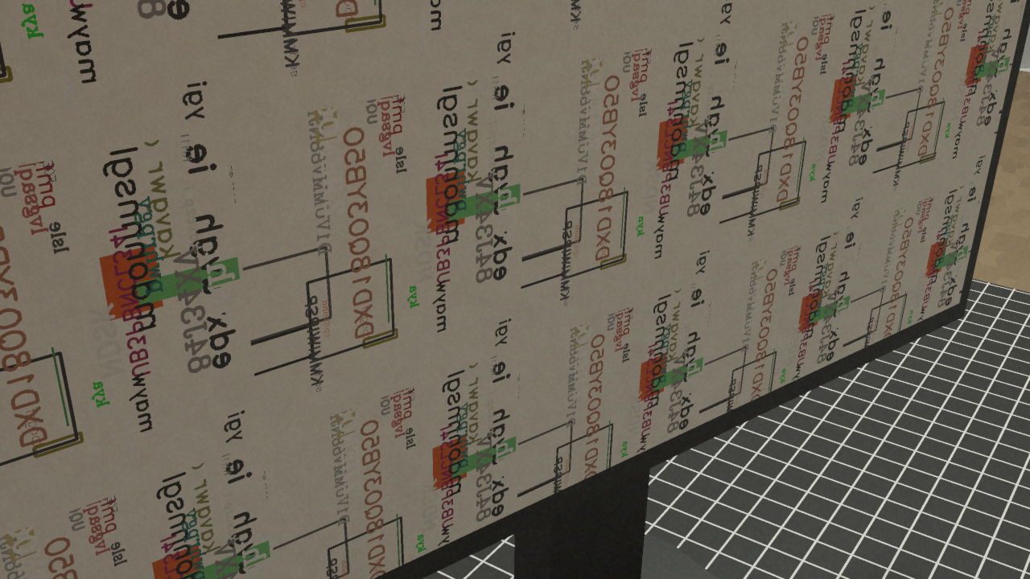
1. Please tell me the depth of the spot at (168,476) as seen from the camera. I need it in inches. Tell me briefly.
12.1 inches, roughly.
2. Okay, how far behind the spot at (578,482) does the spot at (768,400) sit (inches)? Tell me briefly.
Close to 2.6 inches.
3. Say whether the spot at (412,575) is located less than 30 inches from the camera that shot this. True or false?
true
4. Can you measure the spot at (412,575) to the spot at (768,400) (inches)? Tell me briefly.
About 7.6 inches apart.
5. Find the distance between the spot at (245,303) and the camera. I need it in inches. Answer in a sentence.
The depth is 11.9 inches.
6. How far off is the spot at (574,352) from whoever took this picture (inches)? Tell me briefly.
Roughly 15.6 inches.
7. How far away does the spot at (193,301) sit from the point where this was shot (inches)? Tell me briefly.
Roughly 11.5 inches from the viewpoint.
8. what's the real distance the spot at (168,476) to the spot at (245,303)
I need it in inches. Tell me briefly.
approx 2.2 inches
